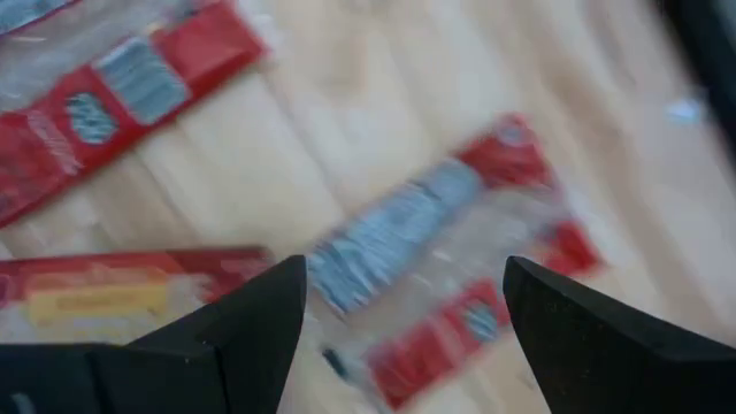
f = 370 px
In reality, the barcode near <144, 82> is 1.2 in wide.
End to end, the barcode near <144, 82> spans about 1.7 in.
